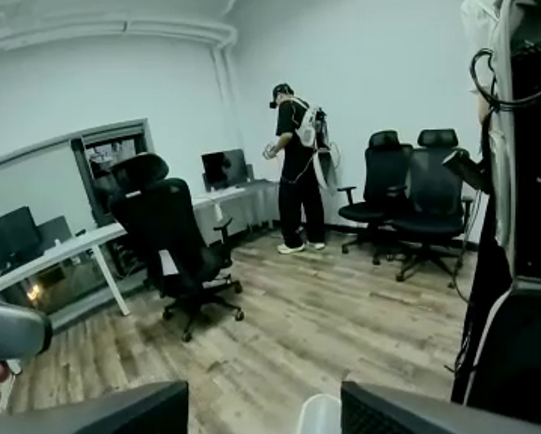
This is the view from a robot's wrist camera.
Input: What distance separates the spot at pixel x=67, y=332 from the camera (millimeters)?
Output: 1518 millimeters.
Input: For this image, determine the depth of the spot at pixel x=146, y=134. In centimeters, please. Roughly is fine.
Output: 246 centimeters.
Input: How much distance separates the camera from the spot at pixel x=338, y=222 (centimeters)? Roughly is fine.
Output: 288 centimeters.
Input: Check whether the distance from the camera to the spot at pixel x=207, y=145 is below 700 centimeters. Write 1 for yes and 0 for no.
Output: 1
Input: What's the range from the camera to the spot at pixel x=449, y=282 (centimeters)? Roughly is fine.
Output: 145 centimeters.
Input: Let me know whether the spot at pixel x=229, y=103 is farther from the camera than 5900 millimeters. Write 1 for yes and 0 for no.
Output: 0
